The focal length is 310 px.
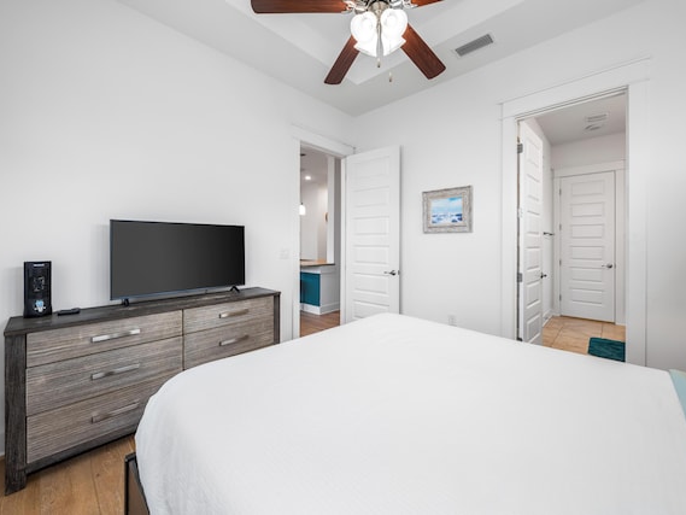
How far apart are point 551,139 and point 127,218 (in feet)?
18.3

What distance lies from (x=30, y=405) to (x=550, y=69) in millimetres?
4101

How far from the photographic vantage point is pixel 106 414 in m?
1.85

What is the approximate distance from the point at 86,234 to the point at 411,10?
9.60ft

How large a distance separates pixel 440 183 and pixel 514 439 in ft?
9.09

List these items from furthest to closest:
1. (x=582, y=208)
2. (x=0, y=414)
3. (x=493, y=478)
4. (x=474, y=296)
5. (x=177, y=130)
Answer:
(x=582, y=208), (x=474, y=296), (x=177, y=130), (x=0, y=414), (x=493, y=478)

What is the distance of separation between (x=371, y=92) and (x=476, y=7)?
1.28 meters

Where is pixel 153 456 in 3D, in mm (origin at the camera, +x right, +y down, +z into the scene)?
(-605, 638, 1008)

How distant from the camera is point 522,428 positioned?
33.8 inches

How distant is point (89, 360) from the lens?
5.86ft

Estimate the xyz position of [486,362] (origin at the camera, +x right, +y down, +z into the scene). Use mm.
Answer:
(630, 458, 1335)

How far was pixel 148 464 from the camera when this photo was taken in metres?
1.03

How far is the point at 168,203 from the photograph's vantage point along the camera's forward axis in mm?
2458

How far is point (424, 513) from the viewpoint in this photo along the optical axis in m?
0.59

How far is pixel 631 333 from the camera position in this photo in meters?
2.15

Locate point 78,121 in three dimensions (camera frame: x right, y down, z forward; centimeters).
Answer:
(-172, -89, 206)

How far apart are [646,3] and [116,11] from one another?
12.1 ft

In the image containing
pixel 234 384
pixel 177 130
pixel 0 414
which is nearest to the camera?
pixel 234 384

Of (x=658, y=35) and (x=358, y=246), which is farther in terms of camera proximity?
(x=358, y=246)

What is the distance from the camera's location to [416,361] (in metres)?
1.35

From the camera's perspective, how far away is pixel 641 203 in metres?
2.09

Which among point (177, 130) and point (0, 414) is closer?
point (0, 414)

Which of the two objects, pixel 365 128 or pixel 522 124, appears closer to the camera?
pixel 522 124
